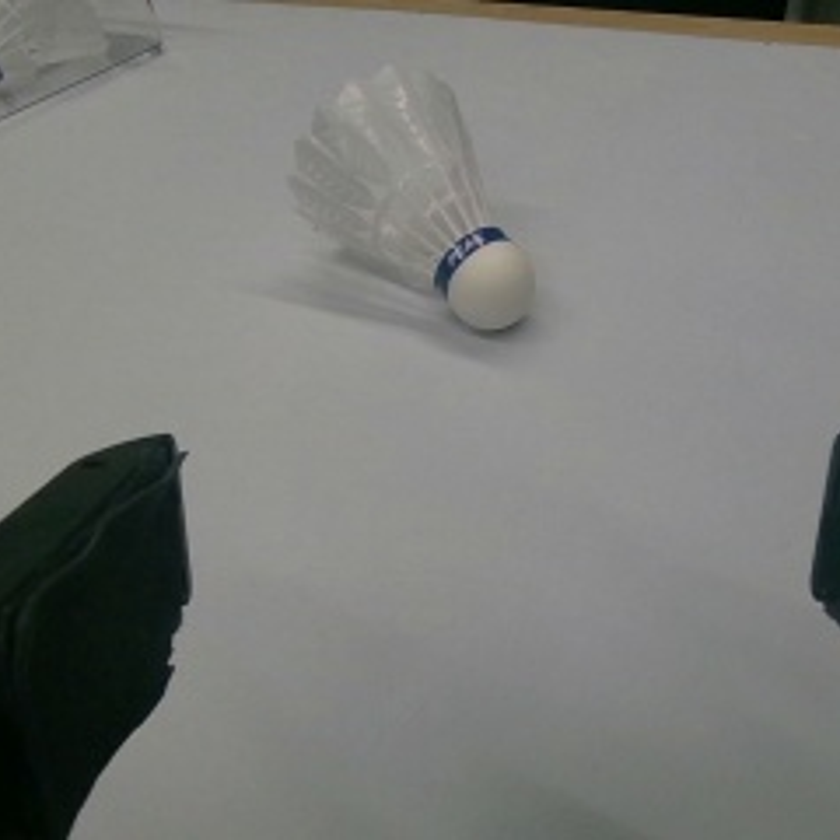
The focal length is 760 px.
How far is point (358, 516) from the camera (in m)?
0.178
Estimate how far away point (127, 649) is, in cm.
7.6
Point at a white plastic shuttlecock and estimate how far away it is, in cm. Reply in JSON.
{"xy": [390, 190], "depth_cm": 22.1}
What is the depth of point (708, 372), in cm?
20.5
